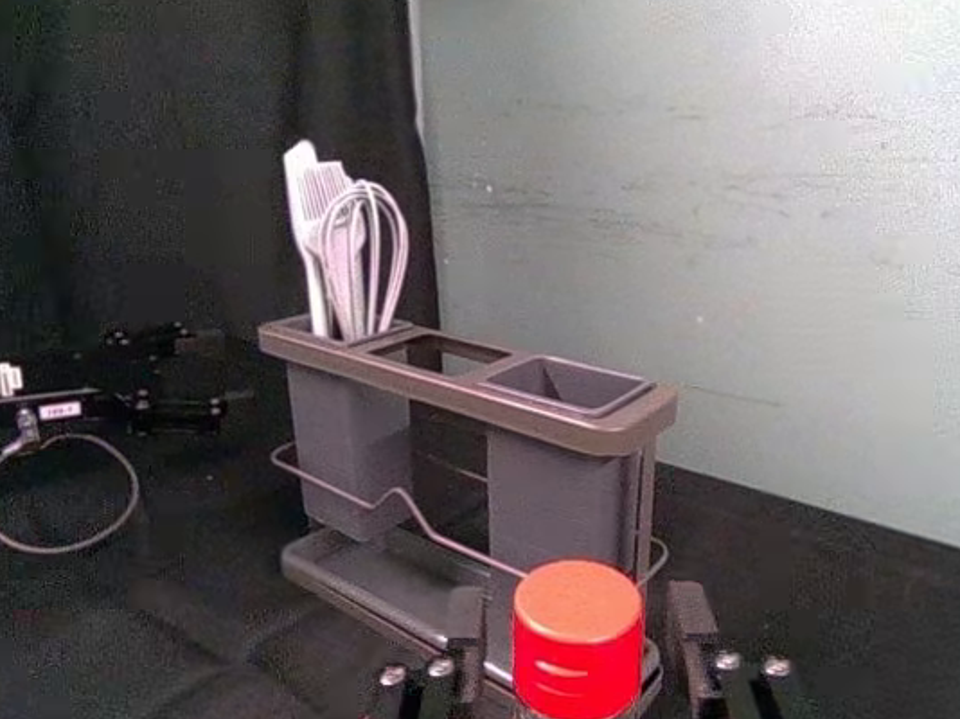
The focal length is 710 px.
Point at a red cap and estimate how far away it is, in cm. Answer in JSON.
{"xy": [579, 642], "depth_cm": 14.3}
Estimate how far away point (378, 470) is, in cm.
39.6
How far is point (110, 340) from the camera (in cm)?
47.3
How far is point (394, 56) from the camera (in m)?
0.958
